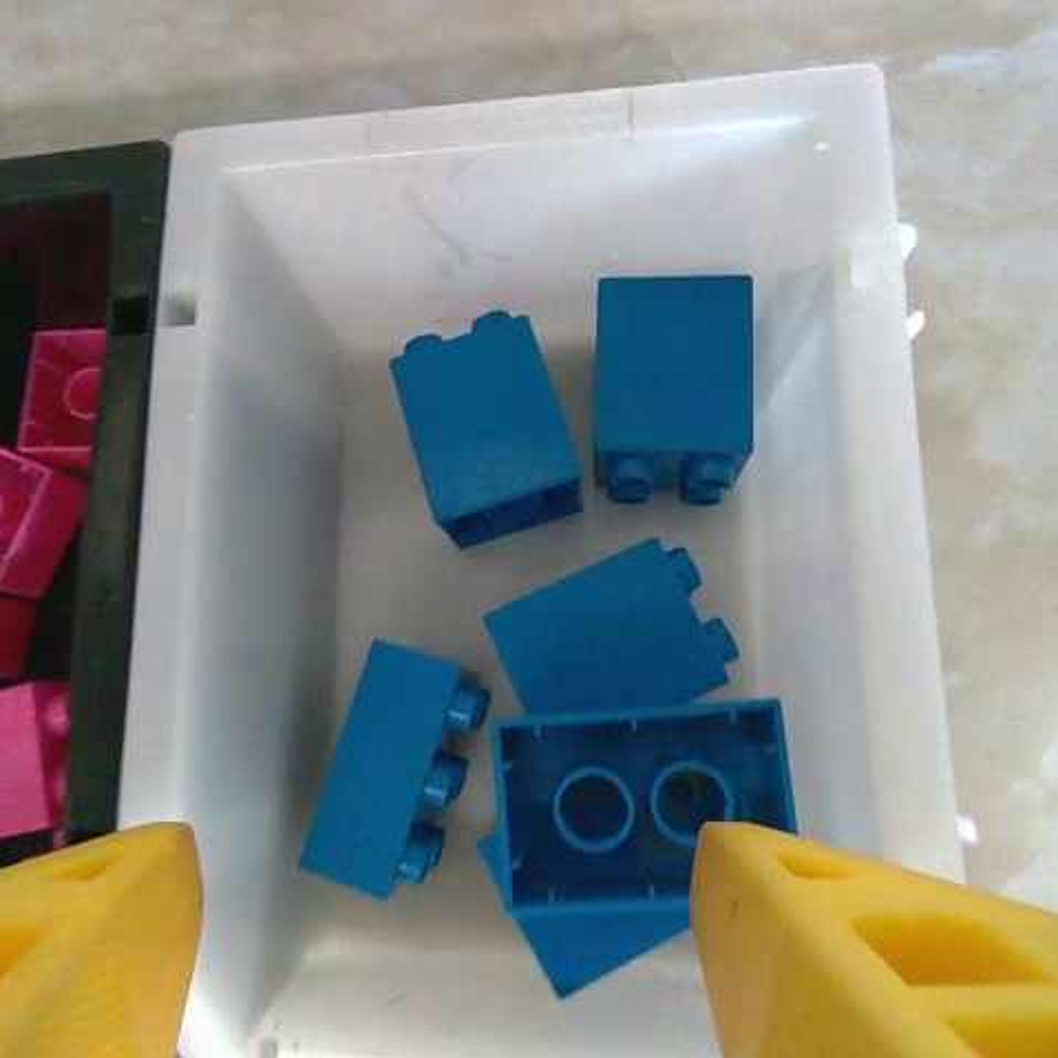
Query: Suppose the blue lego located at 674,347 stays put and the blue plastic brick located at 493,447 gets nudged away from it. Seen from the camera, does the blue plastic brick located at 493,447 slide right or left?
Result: Left.
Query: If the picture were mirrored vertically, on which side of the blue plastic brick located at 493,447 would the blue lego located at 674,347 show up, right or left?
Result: Right.
